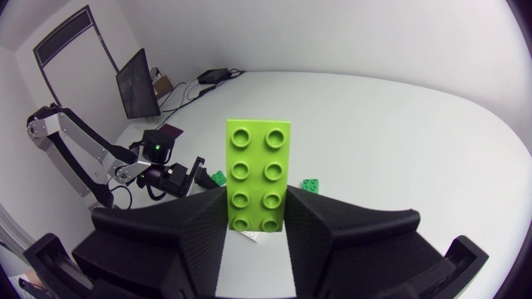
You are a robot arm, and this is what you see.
**Question:** Is the lime brick small enough across to fit a 3 inches opening? Answer yes or no.
**Answer:** yes

